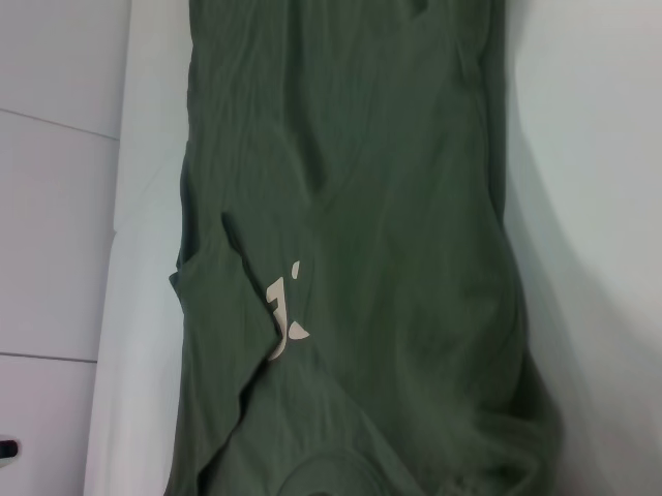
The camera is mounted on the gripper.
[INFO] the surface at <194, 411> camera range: 20 in
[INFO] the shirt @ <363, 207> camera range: 14 in
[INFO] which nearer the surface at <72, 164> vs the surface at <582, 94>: the surface at <582, 94>
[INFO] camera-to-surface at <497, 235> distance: 11 in
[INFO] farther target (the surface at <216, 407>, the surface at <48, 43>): the surface at <48, 43>
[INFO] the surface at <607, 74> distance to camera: 9 in
